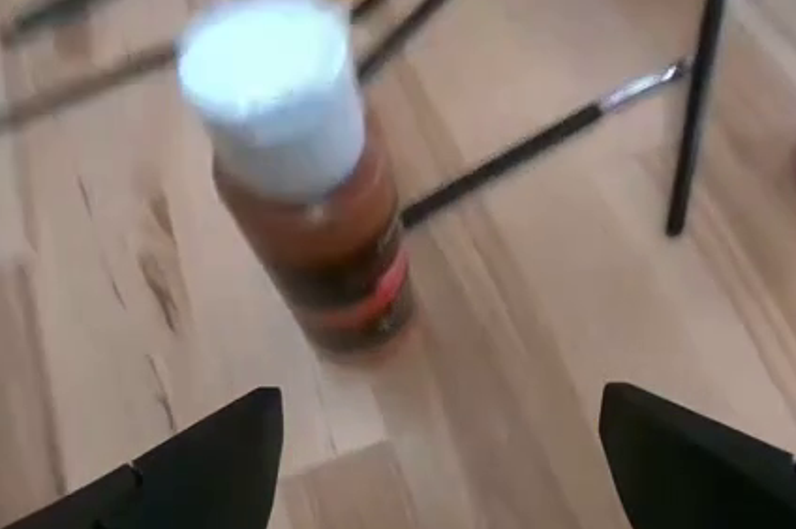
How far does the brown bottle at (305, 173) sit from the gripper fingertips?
The fingertips are 4.8 cm from the brown bottle at (305, 173).
